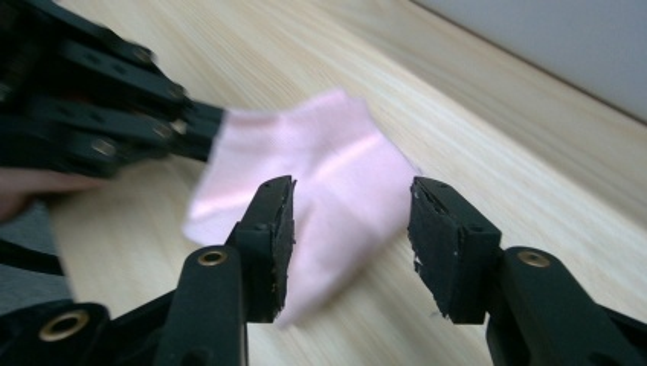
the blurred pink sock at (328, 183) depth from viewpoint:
152 millimeters.
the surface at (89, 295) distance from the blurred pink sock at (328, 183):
136 millimeters.
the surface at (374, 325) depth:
136 millimeters.
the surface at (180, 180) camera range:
187 millimeters.
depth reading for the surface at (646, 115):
144 millimeters.
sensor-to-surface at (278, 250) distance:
76 millimeters.
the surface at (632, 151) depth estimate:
144 millimeters.
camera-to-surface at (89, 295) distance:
168 millimeters.
